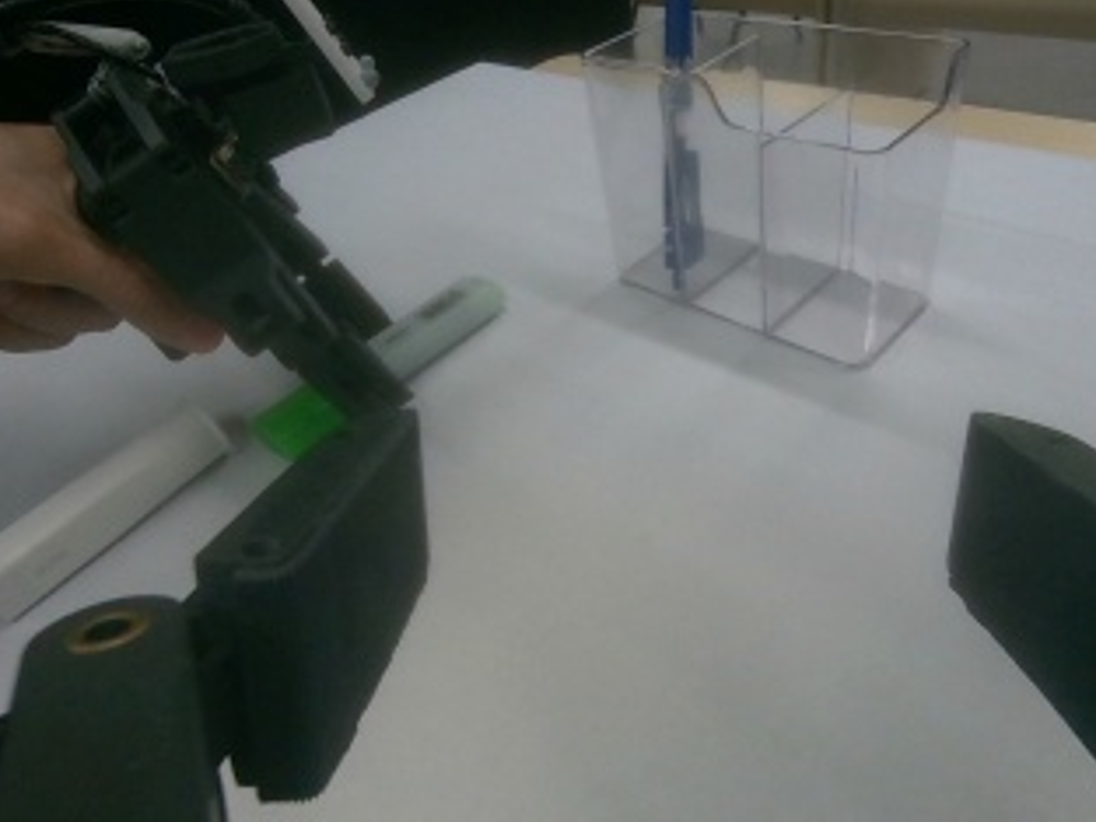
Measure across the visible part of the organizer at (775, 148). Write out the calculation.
Real span ≈ 13.2 cm
Edges: (602, 171), (940, 205)
Span in the image = √((940 − 602)² + (205 − 171)²) = 340 px
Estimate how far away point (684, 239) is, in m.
0.308
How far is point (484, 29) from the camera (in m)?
1.206
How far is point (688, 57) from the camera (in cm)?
31.2
